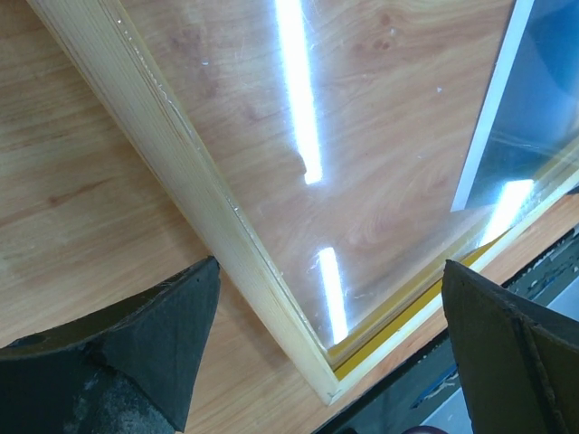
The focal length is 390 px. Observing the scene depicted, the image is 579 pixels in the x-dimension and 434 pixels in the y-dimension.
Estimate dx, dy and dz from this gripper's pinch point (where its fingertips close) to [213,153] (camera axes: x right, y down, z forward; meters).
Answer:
(-0.046, -0.045, 0.014)

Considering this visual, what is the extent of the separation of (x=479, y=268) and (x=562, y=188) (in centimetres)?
10.6

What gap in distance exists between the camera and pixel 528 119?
0.890 ft

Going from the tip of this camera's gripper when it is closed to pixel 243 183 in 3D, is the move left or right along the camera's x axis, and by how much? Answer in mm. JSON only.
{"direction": "left", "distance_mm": 35}

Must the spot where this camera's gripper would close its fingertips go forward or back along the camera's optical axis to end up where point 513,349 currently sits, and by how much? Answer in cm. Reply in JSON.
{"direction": "back", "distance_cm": 6.3}

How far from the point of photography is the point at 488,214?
0.305 m

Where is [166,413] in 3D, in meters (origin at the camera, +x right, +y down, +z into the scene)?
(-0.032, 0.051, 0.105)

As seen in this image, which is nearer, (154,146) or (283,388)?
(154,146)

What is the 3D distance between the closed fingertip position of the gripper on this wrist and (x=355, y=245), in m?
0.090

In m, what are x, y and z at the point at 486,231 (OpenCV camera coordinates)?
(0.166, 0.012, 0.313)

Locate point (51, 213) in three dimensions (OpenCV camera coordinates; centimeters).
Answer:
(-8.1, -0.1, 14.2)

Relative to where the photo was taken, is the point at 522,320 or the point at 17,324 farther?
the point at 17,324

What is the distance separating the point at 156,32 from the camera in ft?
0.439

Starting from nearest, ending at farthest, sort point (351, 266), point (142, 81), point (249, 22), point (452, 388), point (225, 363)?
point (142, 81) → point (249, 22) → point (225, 363) → point (351, 266) → point (452, 388)

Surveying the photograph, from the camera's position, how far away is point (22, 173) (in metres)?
0.132

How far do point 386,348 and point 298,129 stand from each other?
18.5cm

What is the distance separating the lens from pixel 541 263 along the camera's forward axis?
426 mm

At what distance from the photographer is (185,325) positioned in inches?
4.63

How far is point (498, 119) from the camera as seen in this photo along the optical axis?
0.256m

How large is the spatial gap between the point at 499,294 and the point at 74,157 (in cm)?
14.0

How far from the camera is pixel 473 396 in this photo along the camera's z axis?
0.109 m

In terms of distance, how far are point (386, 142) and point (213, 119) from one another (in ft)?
0.324

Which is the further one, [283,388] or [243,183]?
[283,388]

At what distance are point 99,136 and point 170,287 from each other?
2.47 inches

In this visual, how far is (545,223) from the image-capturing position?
15.08 inches

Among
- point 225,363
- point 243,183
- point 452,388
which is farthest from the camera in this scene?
point 452,388

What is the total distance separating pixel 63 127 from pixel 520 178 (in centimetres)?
31.4
